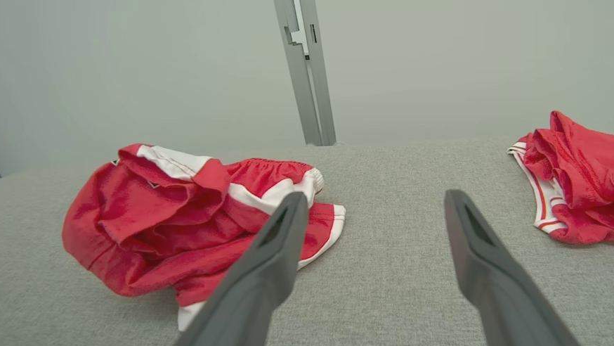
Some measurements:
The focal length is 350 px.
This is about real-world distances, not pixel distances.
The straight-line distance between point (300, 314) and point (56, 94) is 38.5 in.
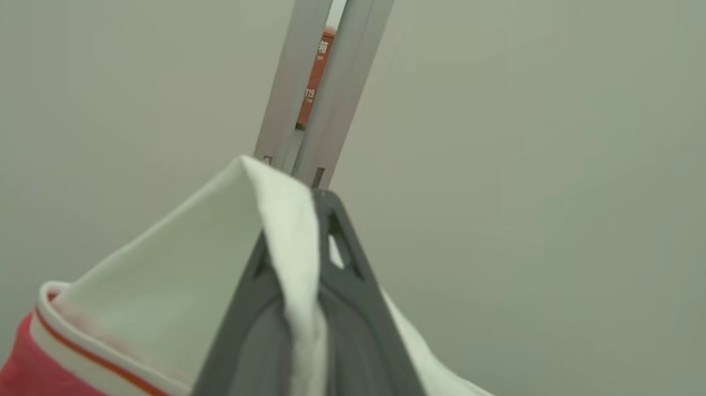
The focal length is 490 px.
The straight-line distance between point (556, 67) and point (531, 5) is 2.9 in.
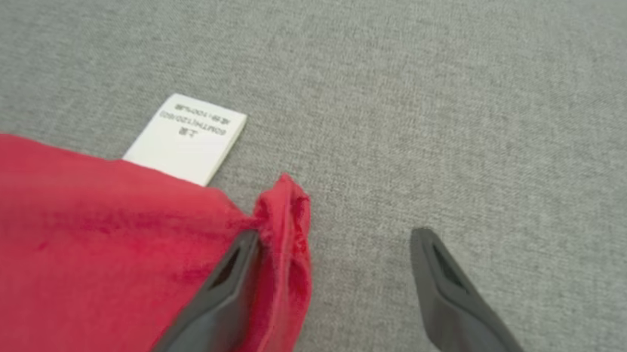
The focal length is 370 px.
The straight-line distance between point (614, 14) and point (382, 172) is 6.7 in.
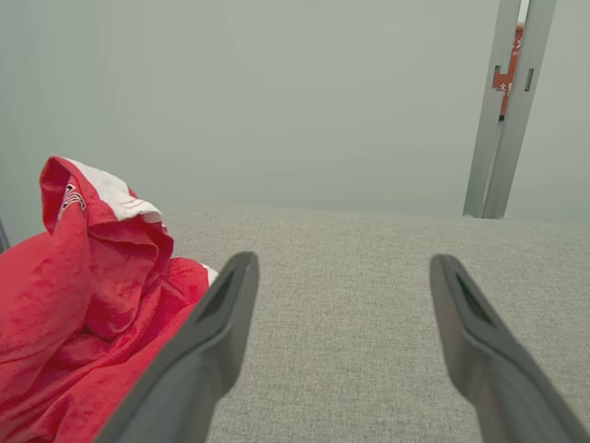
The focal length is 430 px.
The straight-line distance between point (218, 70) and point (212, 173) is 7.4 in.
